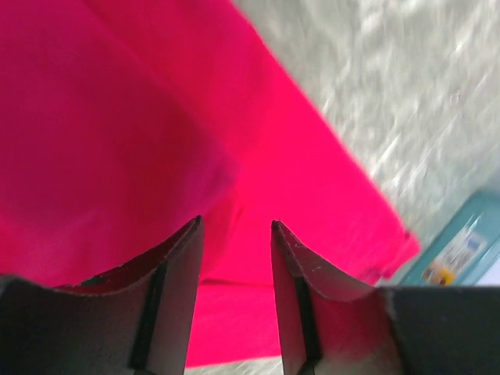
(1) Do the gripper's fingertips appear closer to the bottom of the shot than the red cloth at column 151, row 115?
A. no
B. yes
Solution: B
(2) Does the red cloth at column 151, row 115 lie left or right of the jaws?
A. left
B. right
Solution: A
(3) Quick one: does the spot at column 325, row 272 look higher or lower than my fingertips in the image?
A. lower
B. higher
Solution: A
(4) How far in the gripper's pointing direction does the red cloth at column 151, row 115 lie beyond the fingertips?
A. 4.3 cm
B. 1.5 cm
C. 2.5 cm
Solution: A
